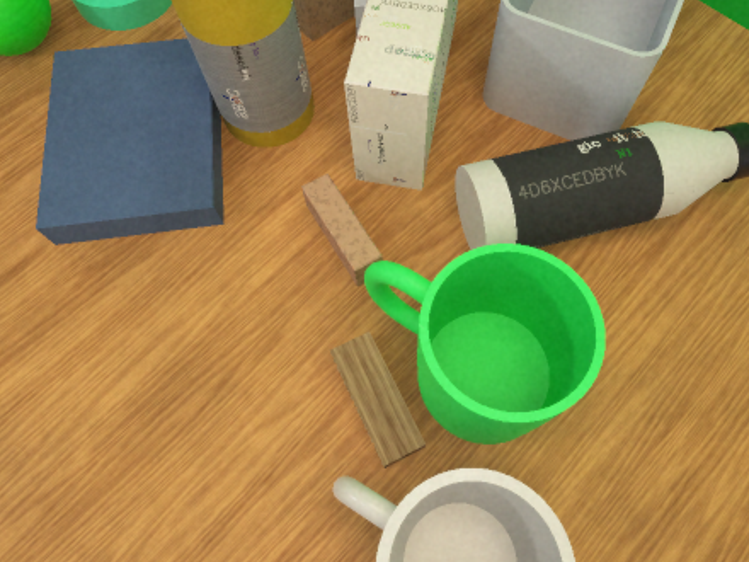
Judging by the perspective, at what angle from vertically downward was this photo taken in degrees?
22
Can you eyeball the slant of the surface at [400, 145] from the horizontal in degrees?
90
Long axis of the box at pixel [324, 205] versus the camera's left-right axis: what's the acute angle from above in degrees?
59
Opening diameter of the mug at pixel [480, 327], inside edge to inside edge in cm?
6
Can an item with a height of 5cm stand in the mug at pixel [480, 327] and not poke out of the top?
yes
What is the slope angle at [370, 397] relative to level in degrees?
0
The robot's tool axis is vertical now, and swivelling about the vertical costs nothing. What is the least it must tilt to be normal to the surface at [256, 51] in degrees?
90
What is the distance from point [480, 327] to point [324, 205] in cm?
10
